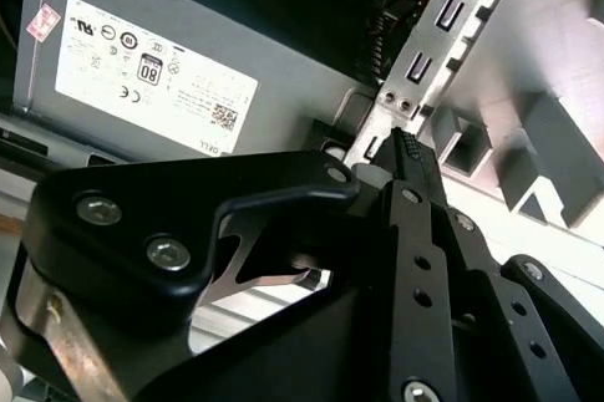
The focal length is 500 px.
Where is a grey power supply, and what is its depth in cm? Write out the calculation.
Pixel: (173, 46)
Edges: (22, 28), (355, 64)
Size in pixels = √((355 − 22)² + (64 − 28)²) = 335 px
Actual size ≈ 13.3 cm
Distance = focal length × actual size / size in pixels = 500 × 13.3 / 335 = 19.9 cm
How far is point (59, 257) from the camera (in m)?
0.07
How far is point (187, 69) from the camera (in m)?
0.20
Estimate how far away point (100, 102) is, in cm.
20.9
